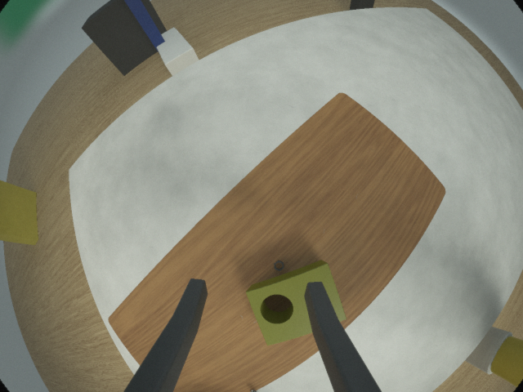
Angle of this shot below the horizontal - 75°
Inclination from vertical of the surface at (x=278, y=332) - 90°
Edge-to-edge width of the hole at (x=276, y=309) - 2.9 cm
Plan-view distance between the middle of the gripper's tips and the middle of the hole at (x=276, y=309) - 3.2 cm
